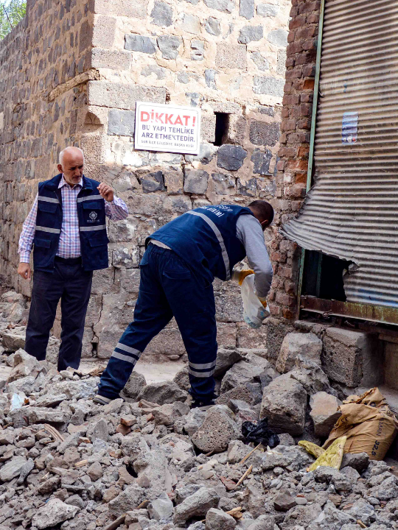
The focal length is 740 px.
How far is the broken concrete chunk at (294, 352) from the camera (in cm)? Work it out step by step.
Edge pixels: (278, 353), (321, 353)
Real span ≈ 27.1 cm
Span in pixels = 321 − 278 = 43 px
Depth = focal length × real span ÷ span in pixels = 740 × 27.1 ÷ 43 = 466.4 cm
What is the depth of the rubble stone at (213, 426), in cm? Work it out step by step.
Edge pixels: (228, 407), (202, 451)
Real span ≈ 29.0 cm
Span in pixels = √((228 − 202)² + (451 − 407)²) = 51 px
Depth = focal length × real span ÷ span in pixels = 740 × 29.0 ÷ 51 = 420.8 cm
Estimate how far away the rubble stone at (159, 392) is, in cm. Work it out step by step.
Edge pixels: (138, 397), (186, 391)
Real span ≈ 33.6 cm
Span in pixels = √((186 − 138)² + (397 − 391)²) = 48 px
Depth = focal length × real span ÷ span in pixels = 740 × 33.6 ÷ 48 = 518.0 cm
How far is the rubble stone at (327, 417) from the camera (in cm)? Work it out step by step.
Edge pixels: (324, 391), (324, 437)
Real span ≈ 25.8 cm
Span in pixels = 437 − 391 = 46 px
Depth = focal length × real span ÷ span in pixels = 740 × 25.8 ÷ 46 = 415.0 cm
